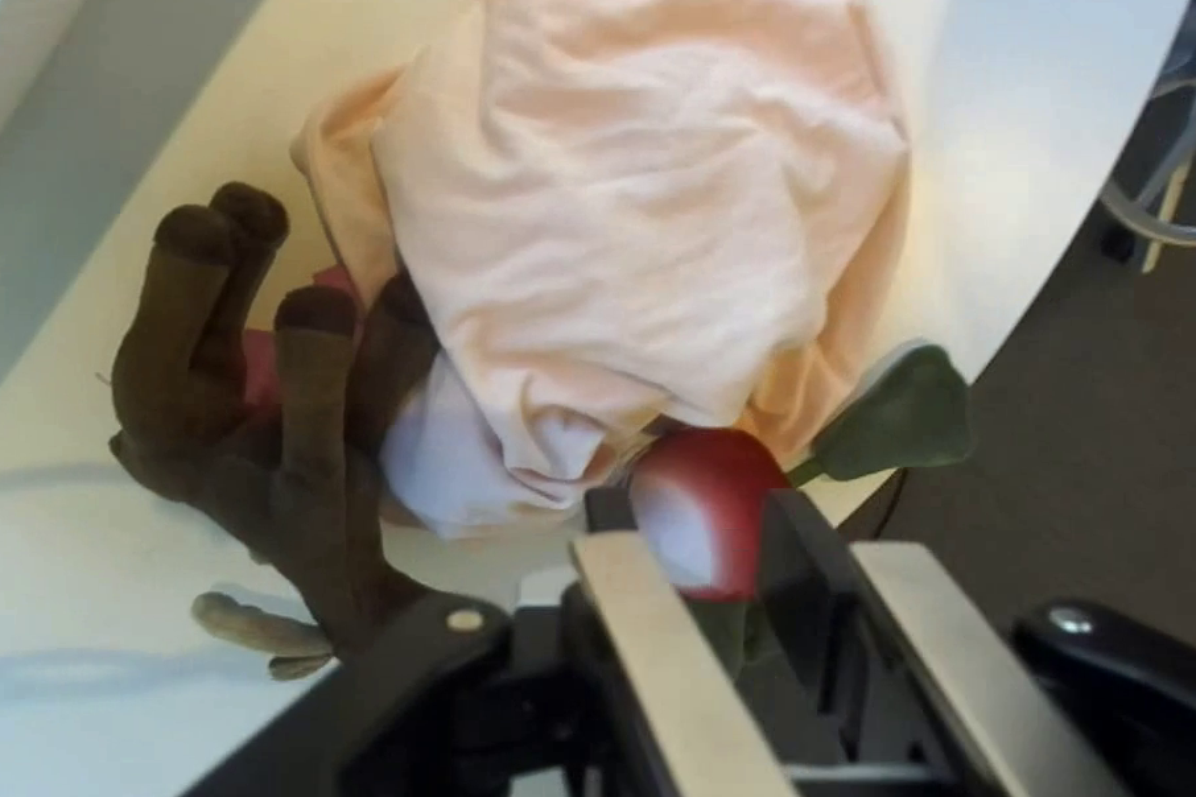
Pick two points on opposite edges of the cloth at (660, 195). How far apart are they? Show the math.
Real span: about 21.5 cm
Edges: (347, 267), (909, 138)
Span in pixels = sqrt((909 - 347)^2 + (267 - 138)^2) = 577 px
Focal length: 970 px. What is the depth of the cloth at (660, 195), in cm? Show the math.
Depth = focal length * real span / span in pixels = 970 * 21.5 / 577 = 36.1 cm
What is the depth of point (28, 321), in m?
0.399
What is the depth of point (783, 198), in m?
0.336
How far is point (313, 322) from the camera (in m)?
0.317
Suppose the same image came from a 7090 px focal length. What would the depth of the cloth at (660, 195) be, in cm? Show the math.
Depth = focal length * real span / span in pixels = 7090 * 21.5 / 577 = 264.2 cm
